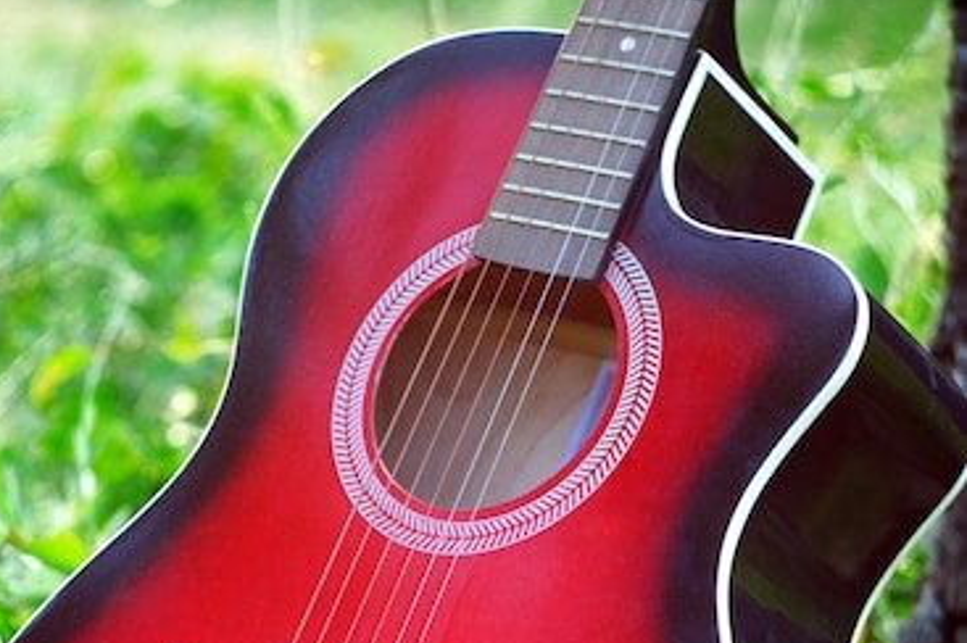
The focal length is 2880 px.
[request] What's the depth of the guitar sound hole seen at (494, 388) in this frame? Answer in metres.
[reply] 1.244
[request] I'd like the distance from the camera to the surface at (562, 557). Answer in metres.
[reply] 1.141
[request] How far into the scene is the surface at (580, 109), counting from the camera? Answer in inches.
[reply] 48.1
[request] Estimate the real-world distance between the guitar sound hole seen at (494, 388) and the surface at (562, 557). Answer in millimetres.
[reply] 130
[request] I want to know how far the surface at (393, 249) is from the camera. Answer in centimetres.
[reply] 124.6
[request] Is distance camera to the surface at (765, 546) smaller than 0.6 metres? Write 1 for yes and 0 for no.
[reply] 0
